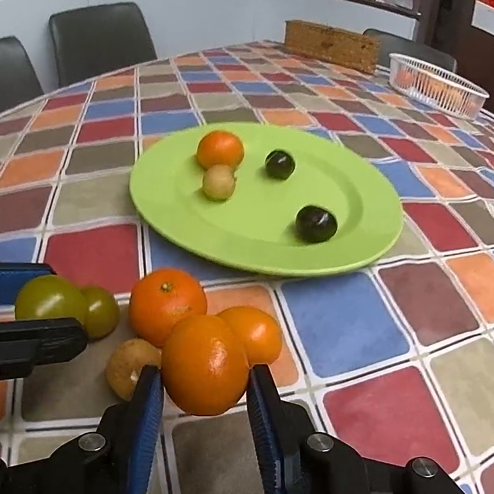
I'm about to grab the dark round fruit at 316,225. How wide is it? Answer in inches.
I'd put it at 1.1 inches.

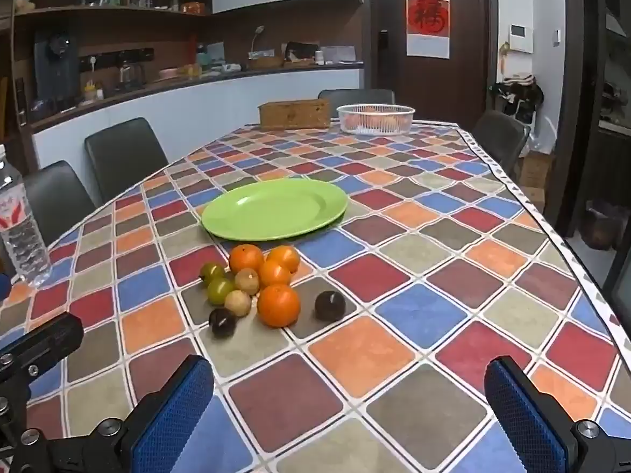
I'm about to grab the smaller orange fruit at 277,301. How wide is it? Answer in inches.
I'd put it at 1.5 inches.

